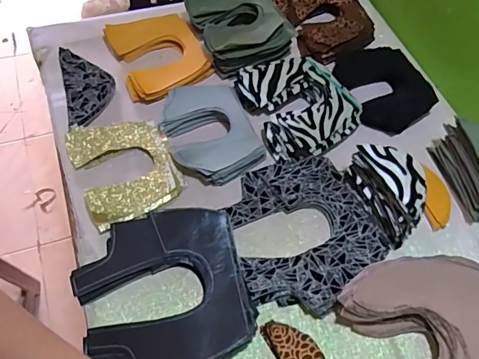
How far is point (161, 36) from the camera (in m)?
0.713
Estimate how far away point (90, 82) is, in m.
0.681
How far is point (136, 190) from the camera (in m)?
0.609
